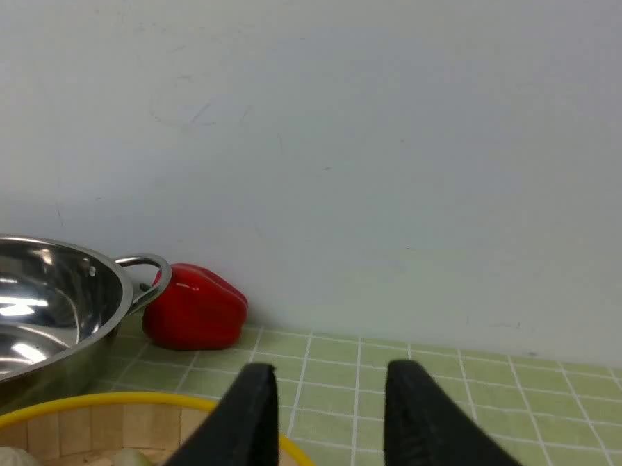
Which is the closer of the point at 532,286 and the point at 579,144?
the point at 579,144

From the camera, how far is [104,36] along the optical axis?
54.6 cm

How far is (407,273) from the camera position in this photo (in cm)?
59.9

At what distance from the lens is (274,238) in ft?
1.958

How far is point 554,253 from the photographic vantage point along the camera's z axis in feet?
1.903

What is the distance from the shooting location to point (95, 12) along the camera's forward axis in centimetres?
54.0

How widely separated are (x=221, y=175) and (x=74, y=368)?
22.9 centimetres

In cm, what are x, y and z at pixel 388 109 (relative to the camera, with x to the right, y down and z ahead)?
(6.7, -10.7, 54.7)

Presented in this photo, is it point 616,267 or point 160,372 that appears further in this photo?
point 616,267

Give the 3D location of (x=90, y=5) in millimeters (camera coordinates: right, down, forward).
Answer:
(-186, -192, 538)

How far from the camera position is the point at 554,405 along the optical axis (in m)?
0.537

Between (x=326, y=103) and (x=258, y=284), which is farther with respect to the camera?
(x=258, y=284)

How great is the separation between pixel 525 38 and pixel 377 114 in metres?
0.133

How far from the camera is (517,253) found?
0.583m

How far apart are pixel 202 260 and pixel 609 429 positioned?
385mm

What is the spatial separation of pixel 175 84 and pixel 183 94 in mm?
10

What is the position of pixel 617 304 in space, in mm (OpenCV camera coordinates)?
(287, 67, 592)

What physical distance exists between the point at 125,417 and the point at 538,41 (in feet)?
1.396

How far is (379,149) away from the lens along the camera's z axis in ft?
1.839

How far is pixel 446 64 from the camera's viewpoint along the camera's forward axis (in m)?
0.531

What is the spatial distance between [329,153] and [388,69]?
0.088m
